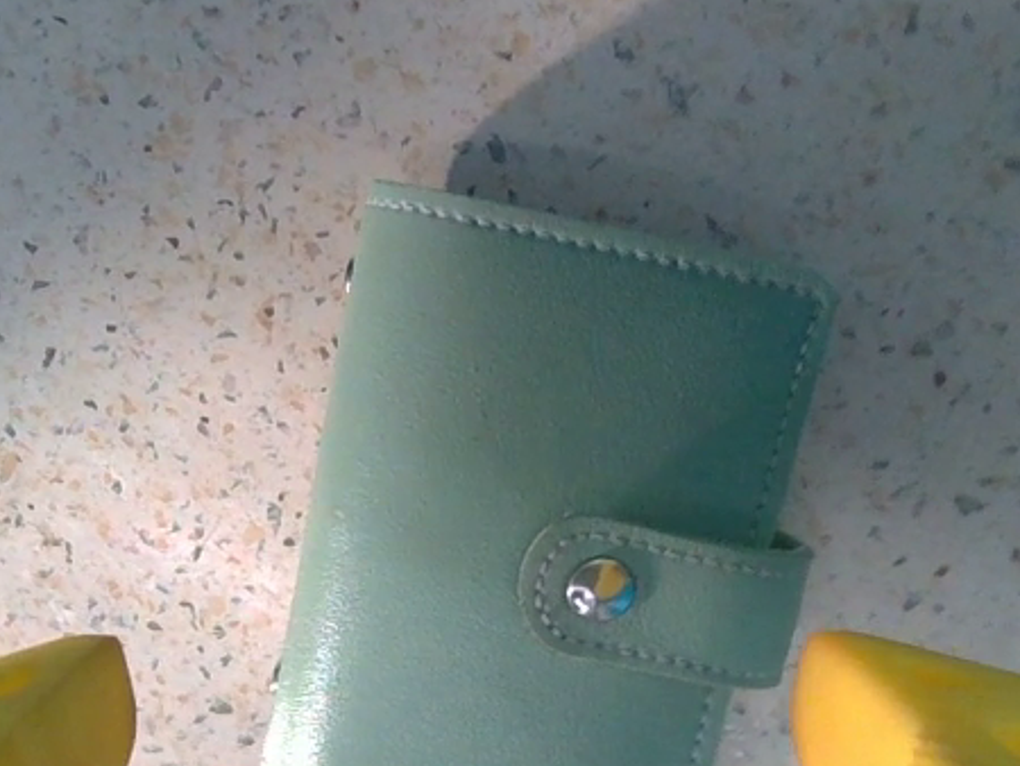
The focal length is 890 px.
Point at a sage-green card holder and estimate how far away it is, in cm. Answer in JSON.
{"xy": [547, 569], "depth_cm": 13.2}
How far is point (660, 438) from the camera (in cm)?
13.1
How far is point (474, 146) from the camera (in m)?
0.15
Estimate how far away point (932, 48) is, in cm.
13.9
